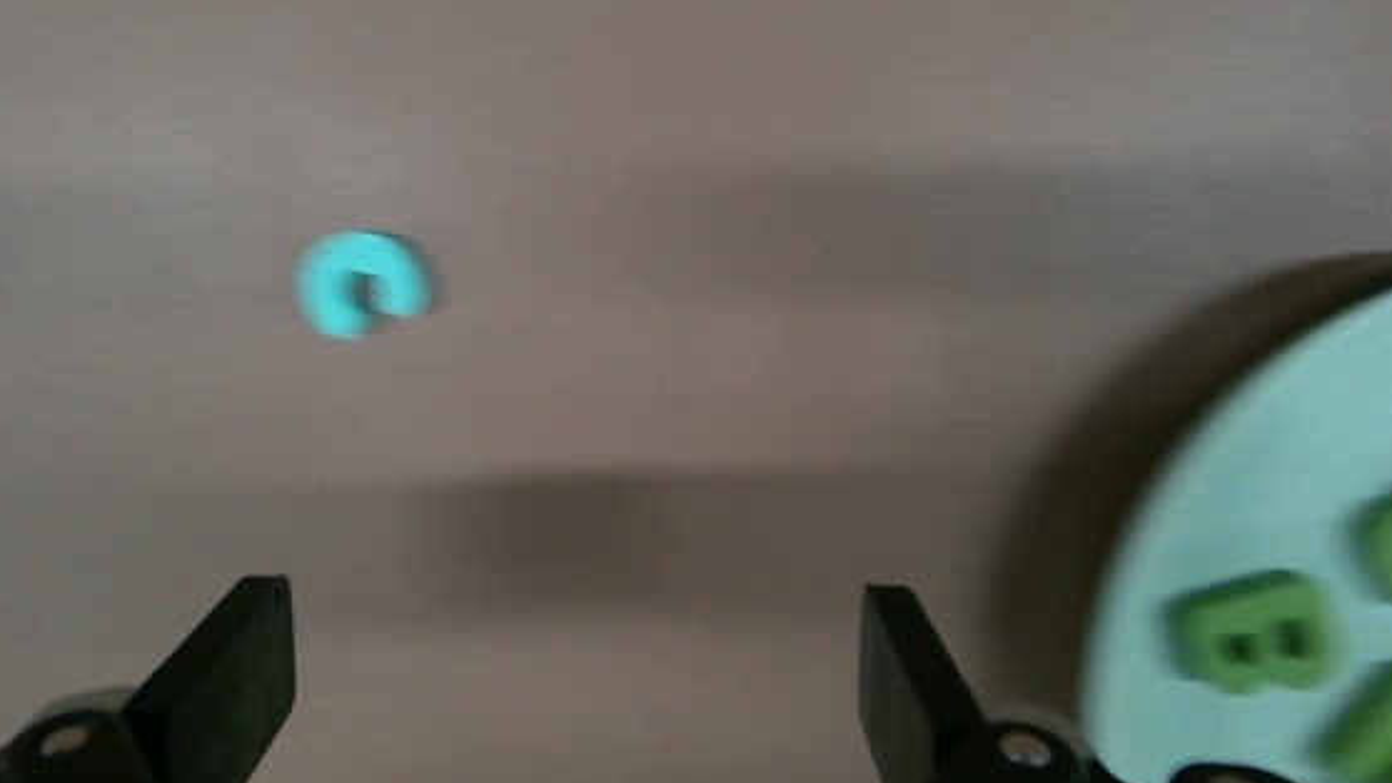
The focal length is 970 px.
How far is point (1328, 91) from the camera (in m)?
0.222
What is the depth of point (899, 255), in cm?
22.4
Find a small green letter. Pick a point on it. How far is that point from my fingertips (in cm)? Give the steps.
Where the fingertips would meet: at (578, 630), depth ≈ 16.4 cm
Small green letter: at (1248, 634), depth ≈ 21.1 cm
Forward = object depth − fingertip depth = 21.1 − 16.4 = 4.7 cm
Right of the fingertips ≈ 14.5 cm
Down from the fingertips ≈ 1.9 cm
Total distance = √(forward² + right² + down²) = √(4.7² + 14.5² + 1.9²) = 15.4 cm
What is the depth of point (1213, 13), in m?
0.221
